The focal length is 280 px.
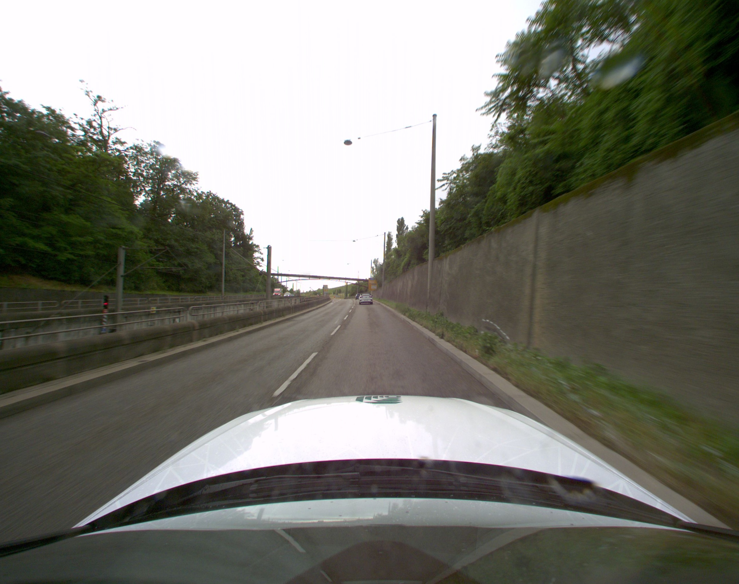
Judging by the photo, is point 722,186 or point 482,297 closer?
point 722,186

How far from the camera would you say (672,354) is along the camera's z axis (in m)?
3.07

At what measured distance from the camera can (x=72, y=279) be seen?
22.5 meters

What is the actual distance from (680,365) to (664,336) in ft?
1.14

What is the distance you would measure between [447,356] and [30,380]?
7.31 m

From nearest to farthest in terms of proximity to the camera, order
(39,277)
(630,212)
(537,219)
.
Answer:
(630,212), (537,219), (39,277)

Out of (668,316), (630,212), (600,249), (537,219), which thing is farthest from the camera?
(537,219)

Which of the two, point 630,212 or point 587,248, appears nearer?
point 630,212

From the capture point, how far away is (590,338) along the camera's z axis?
4.22 metres

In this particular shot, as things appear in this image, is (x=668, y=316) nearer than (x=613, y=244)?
Yes

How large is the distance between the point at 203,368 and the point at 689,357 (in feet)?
24.8

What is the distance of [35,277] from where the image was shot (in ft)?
67.4

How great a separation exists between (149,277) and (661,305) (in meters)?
39.0

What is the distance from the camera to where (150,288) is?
105 ft

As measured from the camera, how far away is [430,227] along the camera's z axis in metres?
16.1

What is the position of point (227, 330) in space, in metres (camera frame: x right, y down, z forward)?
(-5.32, 1.44, 10.03)

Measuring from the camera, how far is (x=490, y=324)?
7.75m

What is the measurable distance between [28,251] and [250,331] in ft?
83.0

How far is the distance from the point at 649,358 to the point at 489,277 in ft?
16.2

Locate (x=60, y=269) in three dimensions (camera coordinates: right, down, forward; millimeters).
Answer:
(-24812, -1659, 21831)

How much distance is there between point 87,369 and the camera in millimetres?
5038

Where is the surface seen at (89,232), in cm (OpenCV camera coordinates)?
(-2507, -500, 2429)

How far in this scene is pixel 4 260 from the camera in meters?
18.3
